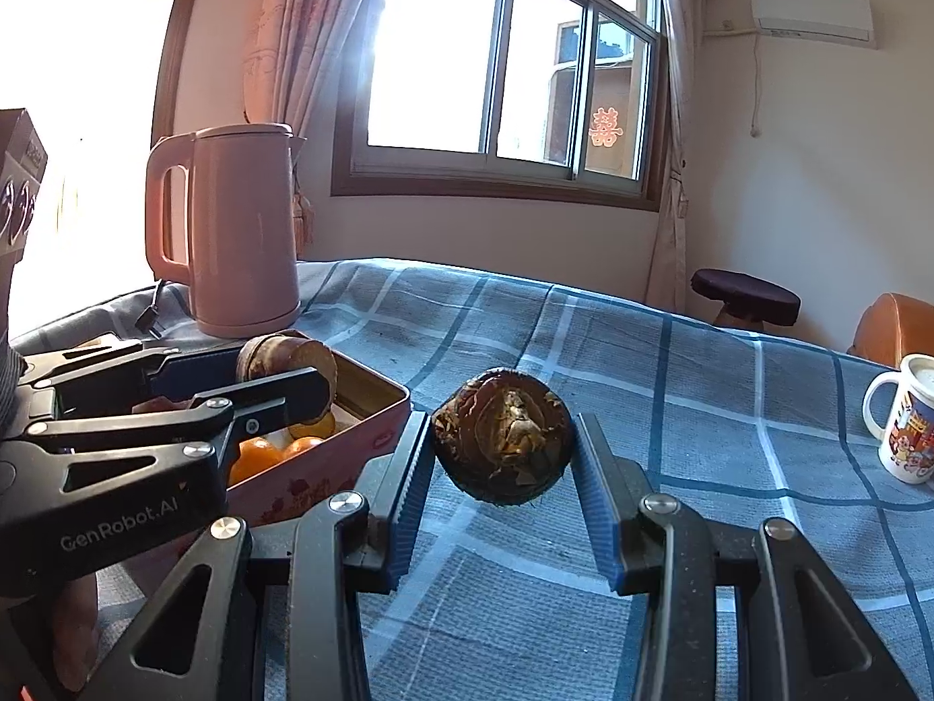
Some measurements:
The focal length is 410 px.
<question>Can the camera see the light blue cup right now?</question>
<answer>nope</answer>
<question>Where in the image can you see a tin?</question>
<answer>(367, 398)</answer>
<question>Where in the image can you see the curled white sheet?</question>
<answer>I can't spot any curled white sheet.</answer>
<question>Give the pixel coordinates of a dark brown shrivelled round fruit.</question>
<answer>(502, 439)</answer>
